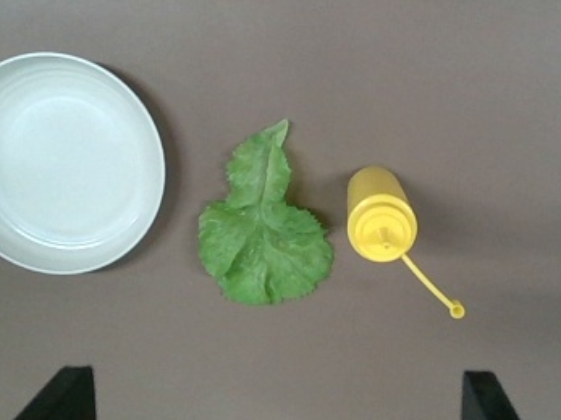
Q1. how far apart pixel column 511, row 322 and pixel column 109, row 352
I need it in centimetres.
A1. 38.3 cm.

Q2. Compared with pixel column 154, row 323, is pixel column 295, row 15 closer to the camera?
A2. Yes.

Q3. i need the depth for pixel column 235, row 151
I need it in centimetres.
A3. 56.7 cm.

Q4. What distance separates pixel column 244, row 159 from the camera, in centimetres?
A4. 56.0 cm.

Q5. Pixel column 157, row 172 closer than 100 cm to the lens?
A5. Yes.

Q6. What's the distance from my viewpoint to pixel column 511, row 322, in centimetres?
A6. 57.7 cm.

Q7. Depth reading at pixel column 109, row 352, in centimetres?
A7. 62.7 cm.

